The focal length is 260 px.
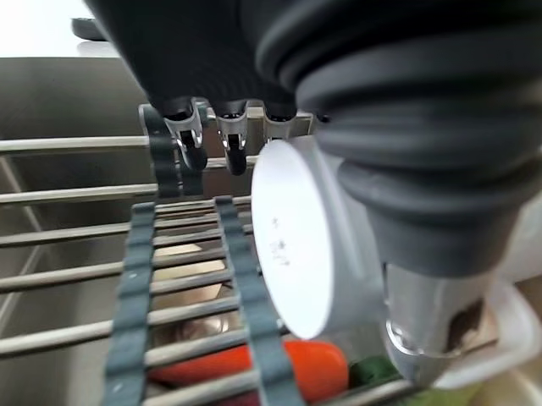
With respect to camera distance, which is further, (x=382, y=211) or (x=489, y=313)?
(x=489, y=313)

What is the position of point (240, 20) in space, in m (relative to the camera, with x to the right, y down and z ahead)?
(-0.008, -0.044, 0.059)

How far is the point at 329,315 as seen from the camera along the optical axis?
0.273 ft

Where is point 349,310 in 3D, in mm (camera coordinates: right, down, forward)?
(22, 28, 79)

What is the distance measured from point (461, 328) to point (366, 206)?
3.9 centimetres

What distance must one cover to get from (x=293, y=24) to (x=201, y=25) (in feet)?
0.080

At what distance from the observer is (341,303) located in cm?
7.2

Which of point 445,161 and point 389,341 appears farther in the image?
point 389,341

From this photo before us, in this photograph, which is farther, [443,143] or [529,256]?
[529,256]

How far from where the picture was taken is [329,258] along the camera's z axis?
0.225ft

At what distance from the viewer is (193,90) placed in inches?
3.57

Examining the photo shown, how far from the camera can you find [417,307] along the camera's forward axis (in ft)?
0.223

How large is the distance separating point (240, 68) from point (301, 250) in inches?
2.25

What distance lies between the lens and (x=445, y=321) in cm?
6.6

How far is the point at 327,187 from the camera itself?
0.077 m

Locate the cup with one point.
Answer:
(296, 244)

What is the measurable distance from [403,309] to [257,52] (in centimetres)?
7.7

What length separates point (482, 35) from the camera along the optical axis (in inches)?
1.56

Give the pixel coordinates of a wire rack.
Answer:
[76, 233]
